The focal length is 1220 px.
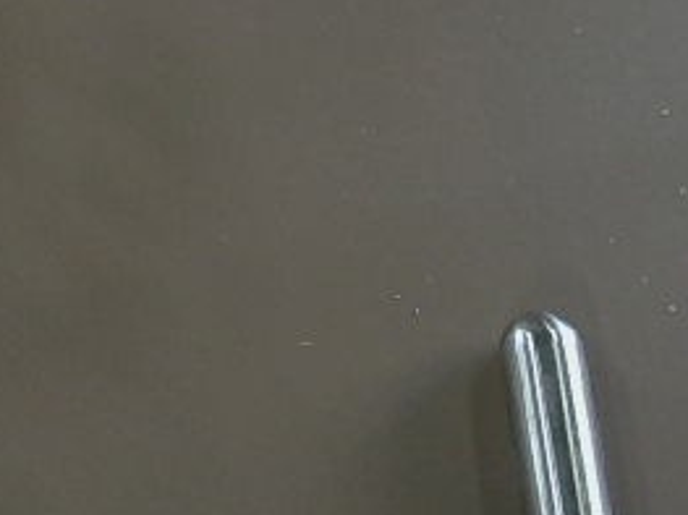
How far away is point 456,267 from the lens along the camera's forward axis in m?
0.378

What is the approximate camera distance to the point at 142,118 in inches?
15.17

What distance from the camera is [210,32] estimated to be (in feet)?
1.294

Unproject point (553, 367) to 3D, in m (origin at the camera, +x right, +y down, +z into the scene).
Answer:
(0.060, 0.031, 0.353)

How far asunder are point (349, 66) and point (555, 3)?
72 mm

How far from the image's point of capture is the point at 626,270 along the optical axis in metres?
0.381

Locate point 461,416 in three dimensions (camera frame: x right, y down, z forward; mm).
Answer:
(35, 47, 366)

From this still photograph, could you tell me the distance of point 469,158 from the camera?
1.272ft

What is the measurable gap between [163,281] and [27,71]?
0.084 metres

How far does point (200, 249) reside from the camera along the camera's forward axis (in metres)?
0.375

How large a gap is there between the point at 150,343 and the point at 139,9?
0.368ft

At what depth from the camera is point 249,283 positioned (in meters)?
0.373

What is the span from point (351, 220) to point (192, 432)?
0.081m

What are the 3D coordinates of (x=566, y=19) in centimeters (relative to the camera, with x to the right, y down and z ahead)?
(7.3, -7.8, 40.2)

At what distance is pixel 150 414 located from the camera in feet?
1.185

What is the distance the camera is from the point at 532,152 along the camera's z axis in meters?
0.389

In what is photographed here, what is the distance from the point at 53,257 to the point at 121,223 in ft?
0.077

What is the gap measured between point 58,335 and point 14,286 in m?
0.021
